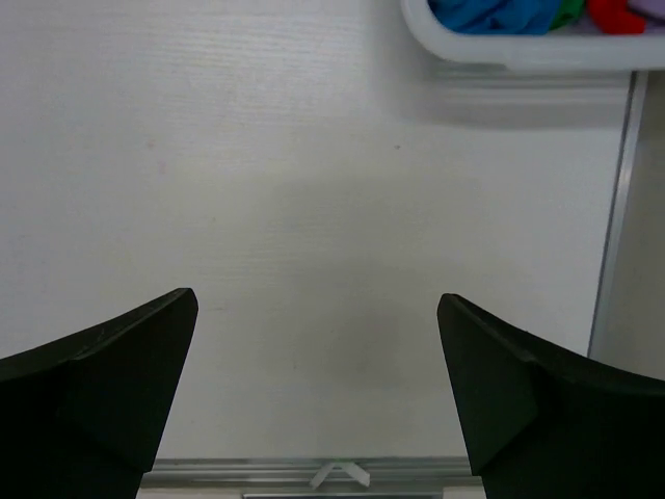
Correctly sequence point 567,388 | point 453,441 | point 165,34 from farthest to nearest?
point 453,441
point 165,34
point 567,388

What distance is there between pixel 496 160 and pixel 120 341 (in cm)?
32.8

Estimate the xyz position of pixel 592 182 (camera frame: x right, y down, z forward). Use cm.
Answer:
(22.7, -6.4, 35.2)

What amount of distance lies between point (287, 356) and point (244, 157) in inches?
7.15

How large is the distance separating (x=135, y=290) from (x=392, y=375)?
0.247 m

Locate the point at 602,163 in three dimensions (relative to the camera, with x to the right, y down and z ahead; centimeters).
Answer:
(23.3, -8.0, 34.8)

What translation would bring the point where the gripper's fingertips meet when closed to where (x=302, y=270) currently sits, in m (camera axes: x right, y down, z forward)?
(-0.020, -0.003, 0.211)

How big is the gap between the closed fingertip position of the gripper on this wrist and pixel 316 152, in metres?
0.215

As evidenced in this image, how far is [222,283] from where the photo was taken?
1.181ft

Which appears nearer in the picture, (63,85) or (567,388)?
(567,388)

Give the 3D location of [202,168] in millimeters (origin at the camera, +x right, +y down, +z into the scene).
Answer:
(-109, -72, 338)

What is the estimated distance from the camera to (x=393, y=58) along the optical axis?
32.4cm

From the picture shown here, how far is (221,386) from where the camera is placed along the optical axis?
38.2 cm

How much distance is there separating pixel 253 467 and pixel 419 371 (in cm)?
19.4

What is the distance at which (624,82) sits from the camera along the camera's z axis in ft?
1.096

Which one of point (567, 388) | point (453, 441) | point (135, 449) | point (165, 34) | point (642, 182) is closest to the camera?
point (567, 388)

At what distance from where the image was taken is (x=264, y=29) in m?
0.316

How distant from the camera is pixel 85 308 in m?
0.361

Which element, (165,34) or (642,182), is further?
(642,182)

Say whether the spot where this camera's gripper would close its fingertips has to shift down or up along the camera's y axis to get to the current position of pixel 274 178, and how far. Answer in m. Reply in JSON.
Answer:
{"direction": "up", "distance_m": 0.081}

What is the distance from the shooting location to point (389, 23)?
0.318 metres

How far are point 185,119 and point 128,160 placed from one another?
5.9cm

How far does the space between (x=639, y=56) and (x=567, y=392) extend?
25.9 centimetres

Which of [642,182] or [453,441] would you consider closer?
[642,182]

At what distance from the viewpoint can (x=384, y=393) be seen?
388mm

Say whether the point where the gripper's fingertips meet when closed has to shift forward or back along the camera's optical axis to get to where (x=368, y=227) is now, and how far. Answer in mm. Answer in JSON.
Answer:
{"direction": "forward", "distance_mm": 204}

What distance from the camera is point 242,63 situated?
32.1 centimetres
